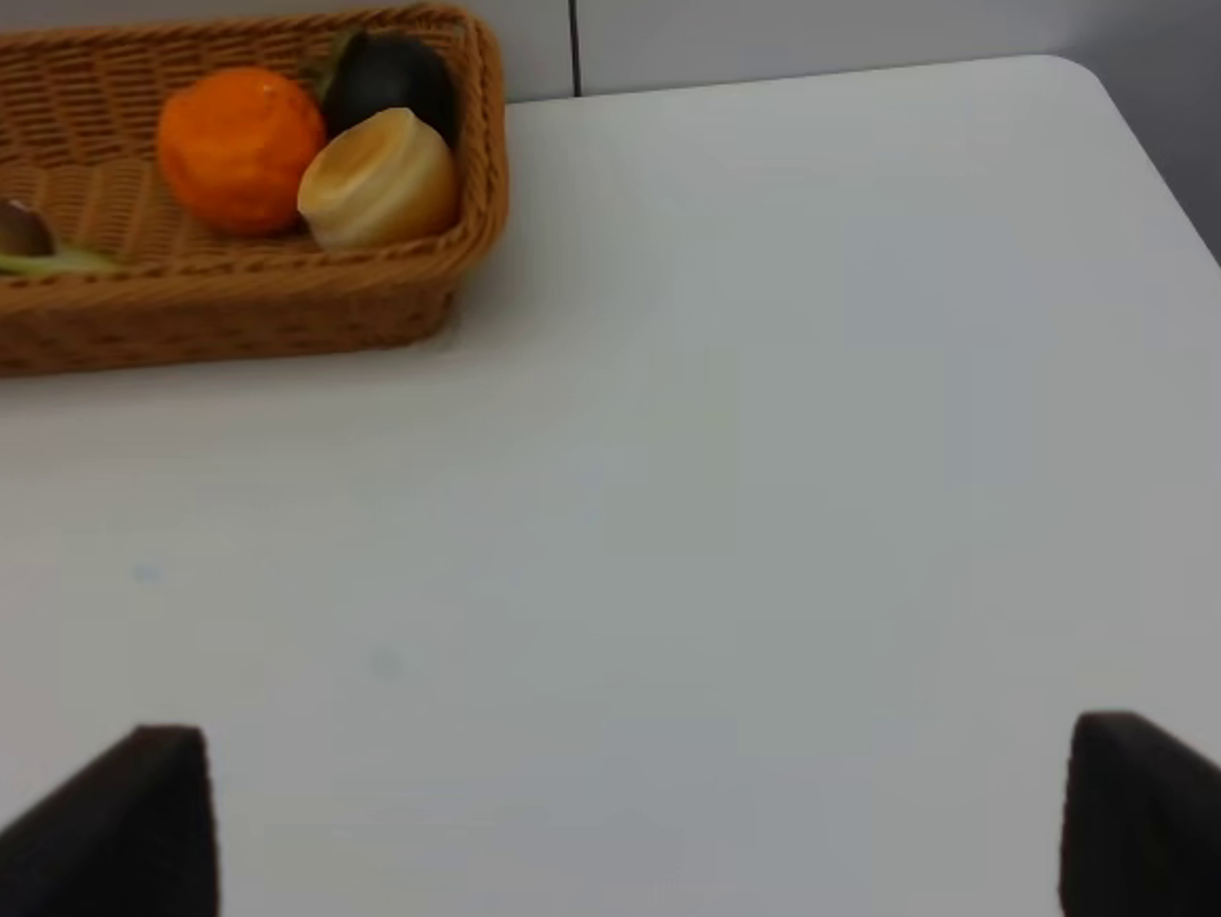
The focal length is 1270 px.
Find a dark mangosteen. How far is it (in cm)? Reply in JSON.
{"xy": [396, 79], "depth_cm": 55.1}
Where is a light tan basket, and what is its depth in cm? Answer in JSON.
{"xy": [203, 305], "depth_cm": 48.2}
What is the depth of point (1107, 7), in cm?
62.6
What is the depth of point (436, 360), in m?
0.53
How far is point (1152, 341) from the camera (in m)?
0.51
